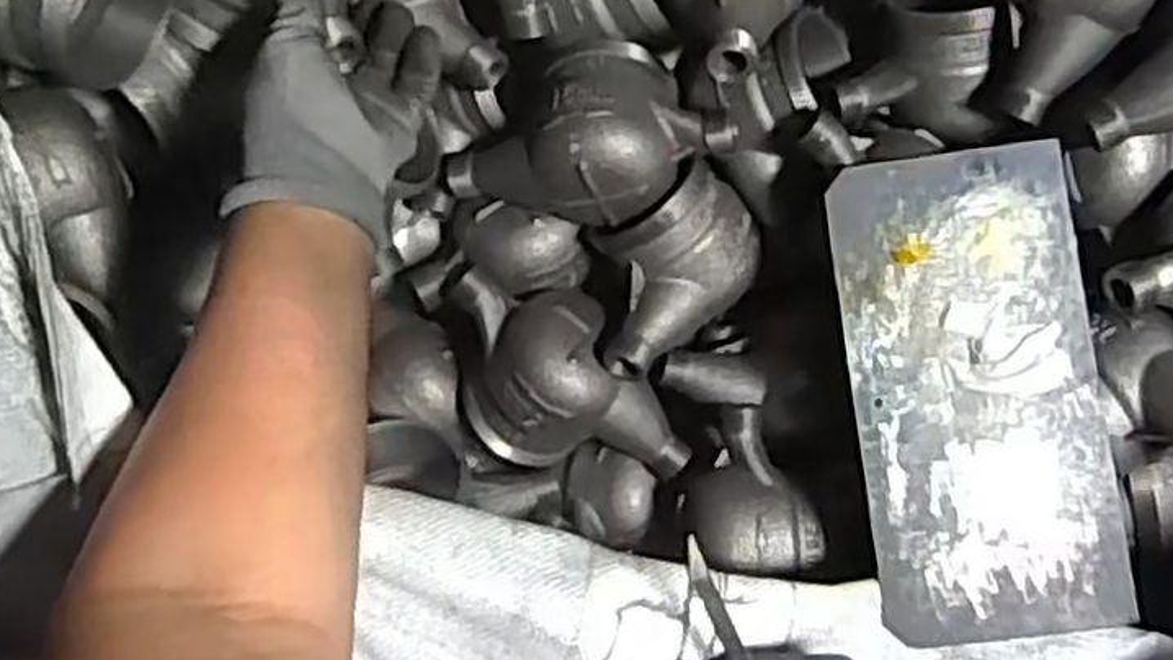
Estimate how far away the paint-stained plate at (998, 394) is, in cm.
57.8
